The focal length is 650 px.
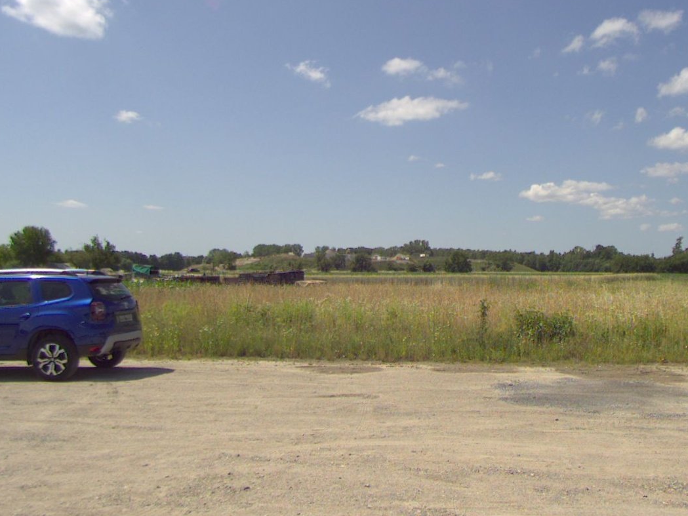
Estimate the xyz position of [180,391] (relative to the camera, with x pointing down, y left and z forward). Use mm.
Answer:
(1653, 2099, 8426)

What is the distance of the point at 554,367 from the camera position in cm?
1083

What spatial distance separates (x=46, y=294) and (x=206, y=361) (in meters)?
2.77

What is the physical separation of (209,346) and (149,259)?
216ft

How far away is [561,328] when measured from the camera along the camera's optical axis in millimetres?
13103

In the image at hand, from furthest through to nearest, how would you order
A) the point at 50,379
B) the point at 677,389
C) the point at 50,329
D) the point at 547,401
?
the point at 50,329 > the point at 50,379 > the point at 677,389 > the point at 547,401

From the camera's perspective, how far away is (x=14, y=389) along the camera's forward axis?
345 inches

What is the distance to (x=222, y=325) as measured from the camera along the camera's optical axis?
13775mm

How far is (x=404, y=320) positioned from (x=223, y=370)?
427cm

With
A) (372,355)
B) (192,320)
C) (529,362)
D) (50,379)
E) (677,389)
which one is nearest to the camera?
(677,389)

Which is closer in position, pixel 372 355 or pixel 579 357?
pixel 579 357

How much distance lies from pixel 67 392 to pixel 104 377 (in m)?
1.23

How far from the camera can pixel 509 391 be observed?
28.7ft

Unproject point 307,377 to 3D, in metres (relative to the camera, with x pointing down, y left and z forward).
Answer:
(1.72, 0.53, 9.59)

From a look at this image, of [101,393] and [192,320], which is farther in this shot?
[192,320]

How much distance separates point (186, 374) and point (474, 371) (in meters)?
4.47

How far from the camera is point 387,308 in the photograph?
1489 centimetres

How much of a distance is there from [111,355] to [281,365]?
3187 millimetres

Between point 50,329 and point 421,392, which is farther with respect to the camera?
point 50,329

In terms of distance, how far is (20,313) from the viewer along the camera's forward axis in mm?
10254

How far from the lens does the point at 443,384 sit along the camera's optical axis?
9.10 metres

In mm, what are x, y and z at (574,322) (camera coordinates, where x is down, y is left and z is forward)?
(1293, -4819, 13147)

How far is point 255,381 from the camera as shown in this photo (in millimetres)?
9304
